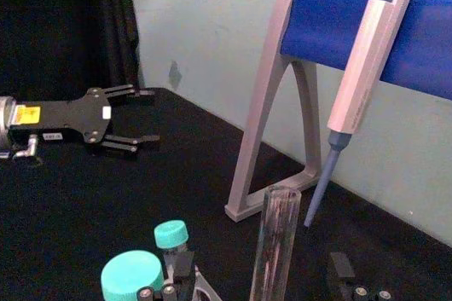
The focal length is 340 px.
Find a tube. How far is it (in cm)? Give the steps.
Position in the image: (275, 233)
Edges: (256, 257), (290, 262)
Size in pixels = sqrt((290 - 256)**2 + (262 - 257)**2) = 34 px
Actual size ~ 1.7 cm
Distance from the camera = focal length * actual size / size in pixels = 340 * 1.7 / 34 = 17.0 cm
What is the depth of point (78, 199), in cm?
45.5
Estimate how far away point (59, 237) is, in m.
0.39
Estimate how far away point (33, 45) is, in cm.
81.8
